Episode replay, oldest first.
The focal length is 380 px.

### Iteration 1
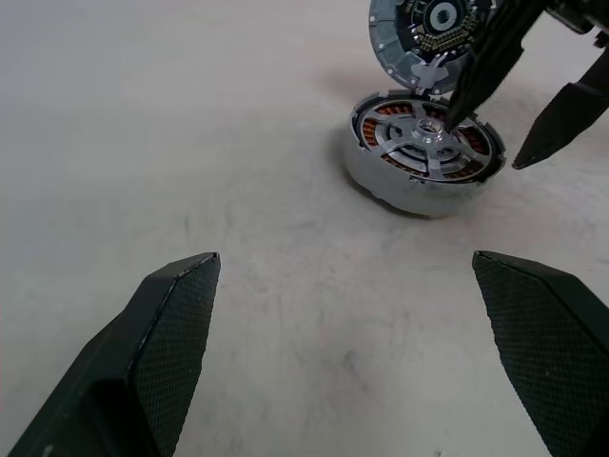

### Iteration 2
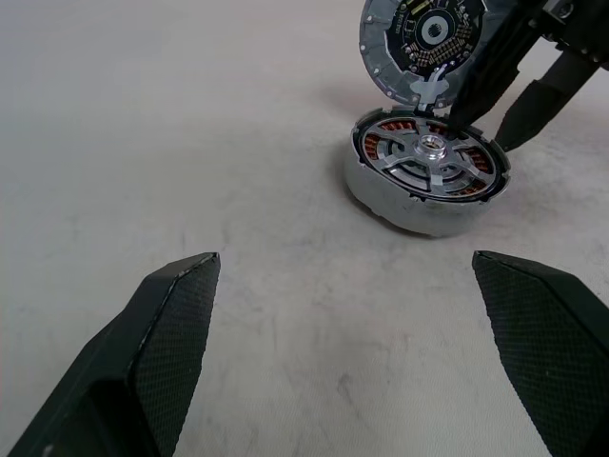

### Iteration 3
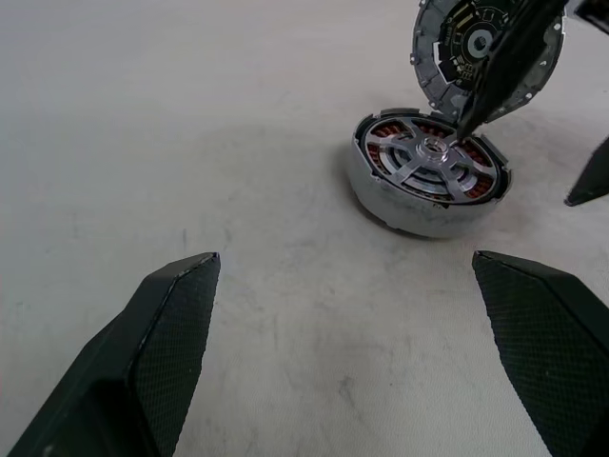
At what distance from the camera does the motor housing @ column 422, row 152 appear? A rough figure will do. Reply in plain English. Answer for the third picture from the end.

Looks like 22 cm.

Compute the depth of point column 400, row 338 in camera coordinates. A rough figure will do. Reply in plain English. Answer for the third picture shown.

I'd estimate 17 cm.

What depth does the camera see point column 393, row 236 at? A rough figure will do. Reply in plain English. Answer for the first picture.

Around 21 cm.

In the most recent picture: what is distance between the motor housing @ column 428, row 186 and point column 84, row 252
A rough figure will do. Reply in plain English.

Straight line: 18 cm.

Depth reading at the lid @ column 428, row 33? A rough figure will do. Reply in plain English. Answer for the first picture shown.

It's 23 cm away.

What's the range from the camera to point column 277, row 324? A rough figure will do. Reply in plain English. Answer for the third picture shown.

The camera is 17 cm from point column 277, row 324.

